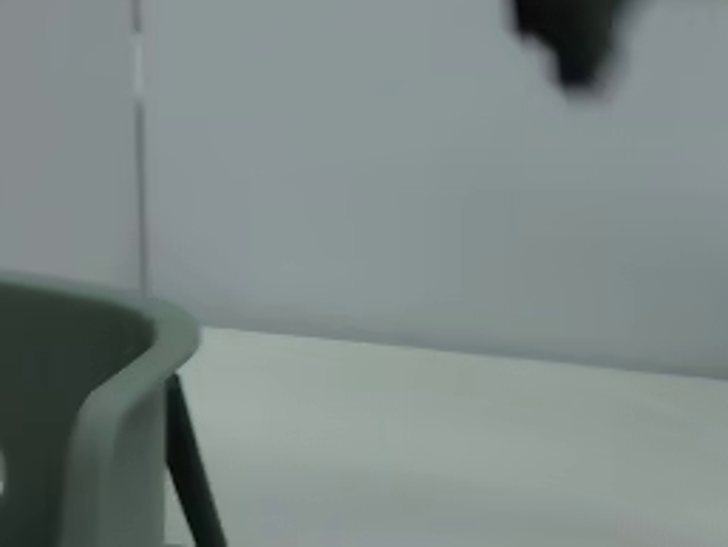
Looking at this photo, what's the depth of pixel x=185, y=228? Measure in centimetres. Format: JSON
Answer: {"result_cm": 99.3}
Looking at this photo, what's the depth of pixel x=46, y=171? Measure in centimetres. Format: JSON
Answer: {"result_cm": 86.7}
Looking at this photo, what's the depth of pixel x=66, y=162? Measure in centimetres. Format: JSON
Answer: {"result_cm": 88.9}
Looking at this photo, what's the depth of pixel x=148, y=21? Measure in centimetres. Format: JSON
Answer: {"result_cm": 96.7}
